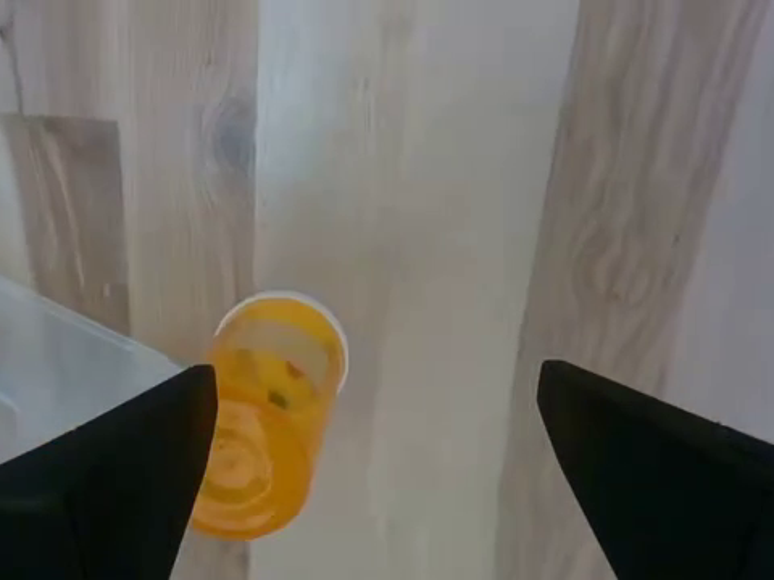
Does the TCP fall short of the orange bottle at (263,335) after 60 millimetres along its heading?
No

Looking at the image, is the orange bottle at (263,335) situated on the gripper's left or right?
Left!

